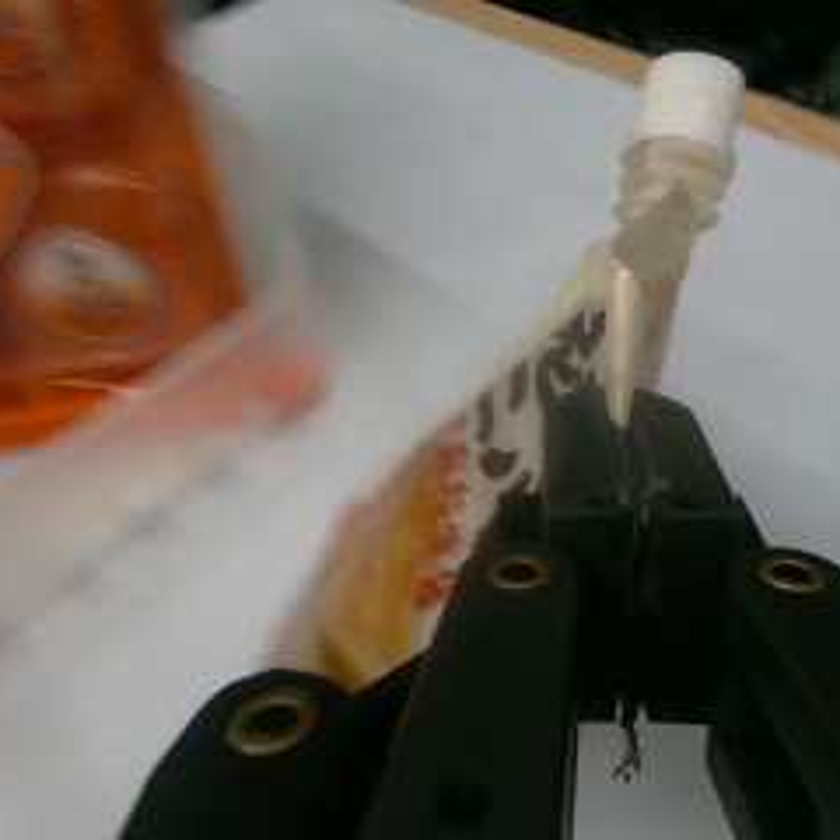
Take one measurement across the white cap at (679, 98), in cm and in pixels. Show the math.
True size ≈ 1.6 cm
Endpoints: (645, 96), (739, 103)
Size in pixels = √((739 − 645)² + (103 − 96)²) = 94 px
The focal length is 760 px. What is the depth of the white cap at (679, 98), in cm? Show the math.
Depth = focal length × true size / size in pixels = 760 × 1.6 / 94 = 12.9 cm
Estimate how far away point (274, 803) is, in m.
0.05
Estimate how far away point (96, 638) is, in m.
0.21
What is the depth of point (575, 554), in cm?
8.1
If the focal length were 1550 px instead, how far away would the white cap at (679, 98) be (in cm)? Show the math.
Depth = focal length × true size / size in pixels = 1550 × 1.6 / 94 = 26.4 cm
